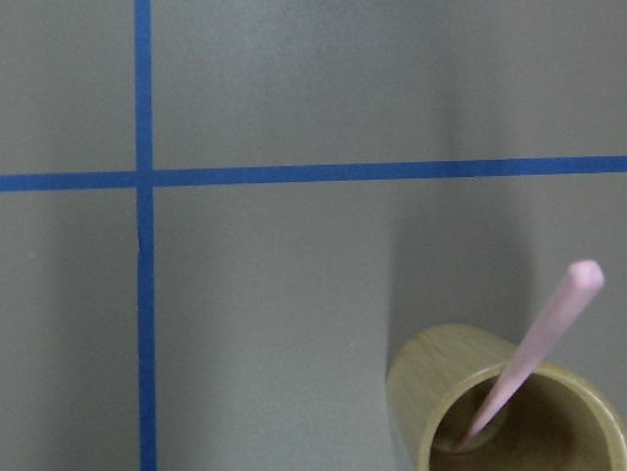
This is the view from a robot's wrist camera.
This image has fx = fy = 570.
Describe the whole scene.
A plain grey surface is crossed by two blue lines that meet toward the upper left. In the lower right corner is a tan, round-mouthed cup, partly cut off by the edge of the photo, with a pale pink stick leaning out of it. The rest of the surface is empty apart from soft shadows.
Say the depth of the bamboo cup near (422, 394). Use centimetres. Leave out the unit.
24
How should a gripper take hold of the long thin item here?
Grip it gently near its raised free end and pull it out along its own slant.
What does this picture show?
A tan cup with a pink stick-like object in it, on a grey surface marked with blue lines.
